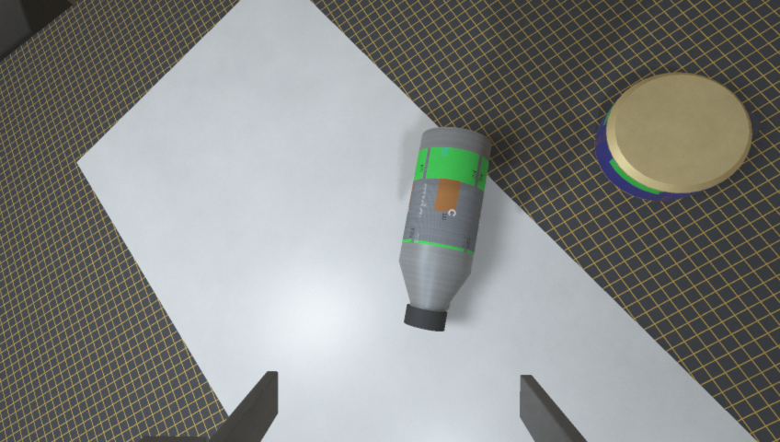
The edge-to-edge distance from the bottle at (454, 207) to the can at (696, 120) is 77 mm.
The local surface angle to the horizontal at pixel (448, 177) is 4°.
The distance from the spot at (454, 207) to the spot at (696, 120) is 168 mm.
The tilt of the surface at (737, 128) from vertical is 90°.
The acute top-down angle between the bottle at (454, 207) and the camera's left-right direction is 79°.
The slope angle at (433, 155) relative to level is 25°.
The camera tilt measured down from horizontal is 74°.
